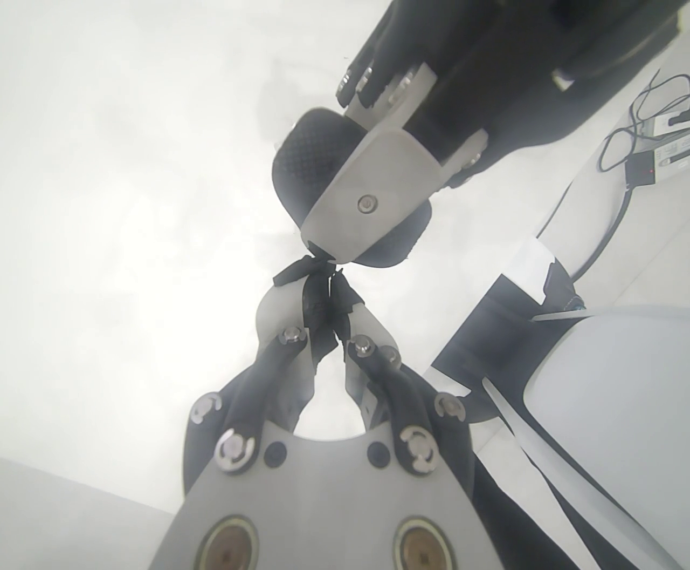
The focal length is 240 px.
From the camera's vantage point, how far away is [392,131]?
0.165ft

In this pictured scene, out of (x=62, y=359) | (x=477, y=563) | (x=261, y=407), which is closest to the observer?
(x=477, y=563)

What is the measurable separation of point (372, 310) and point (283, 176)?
22.3 centimetres

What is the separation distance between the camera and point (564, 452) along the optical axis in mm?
242

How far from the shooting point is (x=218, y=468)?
0.06 m

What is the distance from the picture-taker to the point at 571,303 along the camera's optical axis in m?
0.67

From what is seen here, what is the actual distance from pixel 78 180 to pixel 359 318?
29.5 centimetres

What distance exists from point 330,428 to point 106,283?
30.1 cm

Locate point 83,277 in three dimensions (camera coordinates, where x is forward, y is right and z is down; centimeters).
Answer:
(24.1, -24.9, -0.5)

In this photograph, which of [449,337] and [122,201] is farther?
[449,337]

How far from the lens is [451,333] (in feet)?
0.98

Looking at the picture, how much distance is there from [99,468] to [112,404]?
0.305 feet

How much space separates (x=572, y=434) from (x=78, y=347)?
510 mm

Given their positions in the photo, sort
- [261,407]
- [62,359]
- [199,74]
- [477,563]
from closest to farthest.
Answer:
[477,563] → [261,407] → [199,74] → [62,359]

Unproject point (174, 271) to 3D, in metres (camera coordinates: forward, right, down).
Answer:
(0.248, -0.162, -0.012)

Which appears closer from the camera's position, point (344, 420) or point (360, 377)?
point (360, 377)

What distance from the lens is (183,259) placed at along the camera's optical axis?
247 millimetres

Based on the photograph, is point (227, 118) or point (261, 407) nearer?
point (261, 407)

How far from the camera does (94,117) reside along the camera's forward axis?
0.703 ft

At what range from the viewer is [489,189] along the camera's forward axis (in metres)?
0.27

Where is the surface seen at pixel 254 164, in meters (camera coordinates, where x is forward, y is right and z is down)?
(0.235, -0.076, -0.115)

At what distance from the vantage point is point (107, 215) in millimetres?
232

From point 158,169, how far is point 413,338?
325 mm
